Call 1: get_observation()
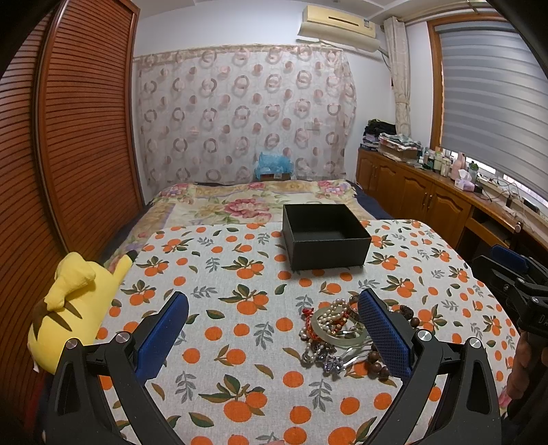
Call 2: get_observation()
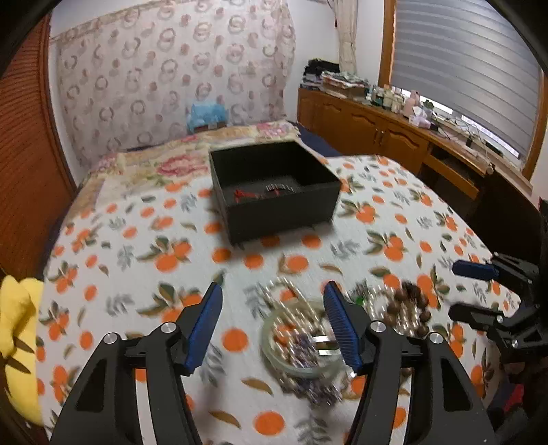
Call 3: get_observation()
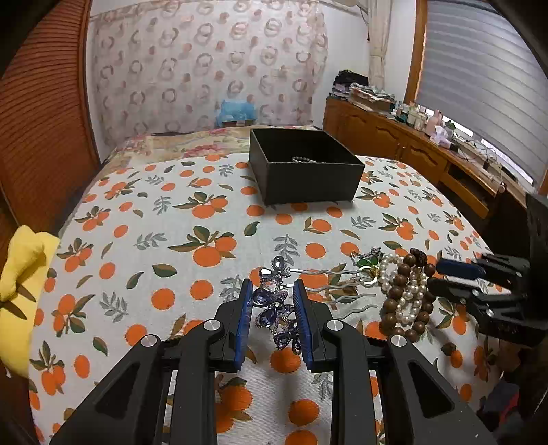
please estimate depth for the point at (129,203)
Approx. 0.23 m
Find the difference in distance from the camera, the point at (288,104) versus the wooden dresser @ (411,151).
Approx. 0.68 m
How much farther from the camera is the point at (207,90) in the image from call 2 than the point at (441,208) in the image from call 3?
1.26 m
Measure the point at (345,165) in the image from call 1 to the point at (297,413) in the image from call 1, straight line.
Approx. 2.45 m
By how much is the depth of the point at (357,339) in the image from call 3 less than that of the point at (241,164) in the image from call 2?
0.22 m
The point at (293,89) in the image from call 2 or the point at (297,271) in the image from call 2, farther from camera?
The point at (293,89) in the image from call 2
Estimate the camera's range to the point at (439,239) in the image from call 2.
Approx. 0.24 m
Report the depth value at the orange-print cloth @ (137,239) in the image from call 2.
Approx. 0.22 m
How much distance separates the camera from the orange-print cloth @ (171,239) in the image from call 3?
Approx. 0.20 m
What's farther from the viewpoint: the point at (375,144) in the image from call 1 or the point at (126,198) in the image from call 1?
The point at (375,144) in the image from call 1
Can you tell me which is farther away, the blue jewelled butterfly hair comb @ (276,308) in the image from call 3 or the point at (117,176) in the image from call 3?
The point at (117,176) in the image from call 3
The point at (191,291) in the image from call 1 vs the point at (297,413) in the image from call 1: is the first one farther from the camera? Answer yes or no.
Yes
